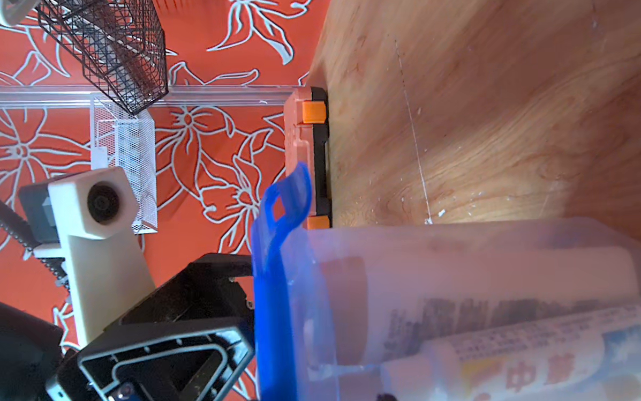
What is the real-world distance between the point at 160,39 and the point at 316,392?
2.063 feet

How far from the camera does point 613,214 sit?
0.15m

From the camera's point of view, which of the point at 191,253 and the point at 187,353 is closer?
the point at 187,353

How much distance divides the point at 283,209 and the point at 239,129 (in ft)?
2.68

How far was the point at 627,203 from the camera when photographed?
14.1cm

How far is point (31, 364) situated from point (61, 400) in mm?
36

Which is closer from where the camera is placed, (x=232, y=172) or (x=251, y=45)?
(x=251, y=45)

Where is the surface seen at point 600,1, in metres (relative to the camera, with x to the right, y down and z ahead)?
(0.115, -0.076, 0.149)

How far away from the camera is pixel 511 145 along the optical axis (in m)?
0.20

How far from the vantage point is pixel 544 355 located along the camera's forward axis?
0.11 m

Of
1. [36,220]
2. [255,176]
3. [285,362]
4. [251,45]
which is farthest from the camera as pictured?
[255,176]

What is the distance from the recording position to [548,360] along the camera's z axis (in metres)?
0.11

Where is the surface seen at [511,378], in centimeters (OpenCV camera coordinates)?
(5.8, 5.1, 10.8)

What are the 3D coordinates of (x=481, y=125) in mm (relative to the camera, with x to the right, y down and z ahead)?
(101, -44, 228)

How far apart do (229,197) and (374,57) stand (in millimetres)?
557

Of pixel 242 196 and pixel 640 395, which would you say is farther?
pixel 242 196

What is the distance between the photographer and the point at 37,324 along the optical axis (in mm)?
224

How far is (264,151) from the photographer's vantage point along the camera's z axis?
89.8cm

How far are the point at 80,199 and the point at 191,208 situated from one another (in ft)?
2.22

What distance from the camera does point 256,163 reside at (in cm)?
89.1

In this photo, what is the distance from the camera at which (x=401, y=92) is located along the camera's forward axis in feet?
1.11

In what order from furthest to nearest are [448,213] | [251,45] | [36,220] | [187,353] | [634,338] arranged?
[251,45], [448,213], [36,220], [187,353], [634,338]

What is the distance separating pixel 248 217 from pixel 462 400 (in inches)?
31.27
